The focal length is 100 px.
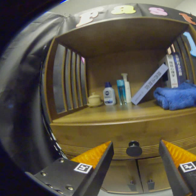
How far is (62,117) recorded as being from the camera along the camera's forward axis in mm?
374

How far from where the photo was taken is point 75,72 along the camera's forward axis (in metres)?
0.521

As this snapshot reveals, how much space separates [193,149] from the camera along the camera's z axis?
0.151 m

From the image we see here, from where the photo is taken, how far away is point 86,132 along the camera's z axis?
0.826 feet

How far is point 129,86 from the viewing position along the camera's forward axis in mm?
502

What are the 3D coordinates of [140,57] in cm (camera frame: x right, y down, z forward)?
(23.1, -28.8, 51.3)

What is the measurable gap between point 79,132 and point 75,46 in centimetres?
45.8

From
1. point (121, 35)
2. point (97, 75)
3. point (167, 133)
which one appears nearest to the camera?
point (167, 133)

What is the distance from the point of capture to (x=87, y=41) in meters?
0.415

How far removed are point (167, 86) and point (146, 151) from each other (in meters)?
0.353

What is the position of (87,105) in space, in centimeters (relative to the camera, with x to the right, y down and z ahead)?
(-6.6, 4.8, 58.2)

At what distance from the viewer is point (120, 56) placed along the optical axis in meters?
0.556

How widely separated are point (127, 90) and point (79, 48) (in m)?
0.386

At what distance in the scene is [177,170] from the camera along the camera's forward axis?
0.128 feet

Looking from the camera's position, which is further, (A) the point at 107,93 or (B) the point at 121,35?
(A) the point at 107,93

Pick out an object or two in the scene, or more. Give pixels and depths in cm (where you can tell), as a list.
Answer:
- folded blue towel (183, 96): 17.7 cm
- small lidded pot (94, 99): 52.1 cm
- countertop (129, 111)
- leaning book (150, 86): 36.4 cm

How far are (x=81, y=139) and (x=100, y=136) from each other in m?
0.065

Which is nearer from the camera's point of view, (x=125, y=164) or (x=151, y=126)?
(x=151, y=126)
